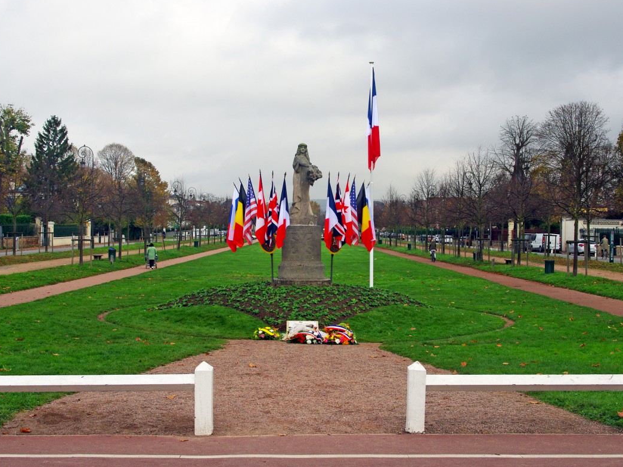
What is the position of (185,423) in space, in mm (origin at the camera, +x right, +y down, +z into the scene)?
(-1501, 2267, 7389)

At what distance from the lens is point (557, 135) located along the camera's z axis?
184ft

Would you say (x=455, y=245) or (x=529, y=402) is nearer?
(x=529, y=402)

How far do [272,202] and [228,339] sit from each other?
223 inches

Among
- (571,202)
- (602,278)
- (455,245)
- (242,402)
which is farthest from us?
(455,245)

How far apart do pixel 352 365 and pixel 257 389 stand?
2594 mm

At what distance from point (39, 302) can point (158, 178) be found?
61903 mm

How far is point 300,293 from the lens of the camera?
17.3 meters

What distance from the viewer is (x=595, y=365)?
10.5 meters

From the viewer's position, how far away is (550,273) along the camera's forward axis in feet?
101

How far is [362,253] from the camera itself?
191ft

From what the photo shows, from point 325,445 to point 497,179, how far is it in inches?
1910

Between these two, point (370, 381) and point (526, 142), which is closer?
point (370, 381)

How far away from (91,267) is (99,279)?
14.7 feet

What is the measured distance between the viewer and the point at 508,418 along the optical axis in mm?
7739

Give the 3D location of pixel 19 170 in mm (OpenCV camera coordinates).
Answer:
(-31893, -6930, 67539)

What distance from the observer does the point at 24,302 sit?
19.2 meters

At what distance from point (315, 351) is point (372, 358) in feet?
4.52

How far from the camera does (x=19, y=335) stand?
13102 mm

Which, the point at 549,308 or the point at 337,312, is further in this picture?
the point at 549,308

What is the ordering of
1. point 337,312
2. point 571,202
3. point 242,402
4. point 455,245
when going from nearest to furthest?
point 242,402, point 337,312, point 571,202, point 455,245

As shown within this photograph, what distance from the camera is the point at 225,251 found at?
62967 millimetres

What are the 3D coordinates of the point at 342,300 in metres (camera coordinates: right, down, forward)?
(0.85, 1.84, 17.02)
